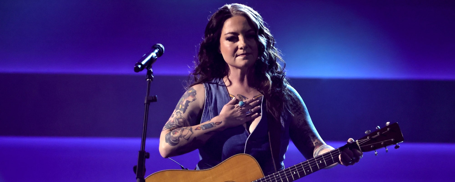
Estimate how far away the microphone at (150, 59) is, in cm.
876.8
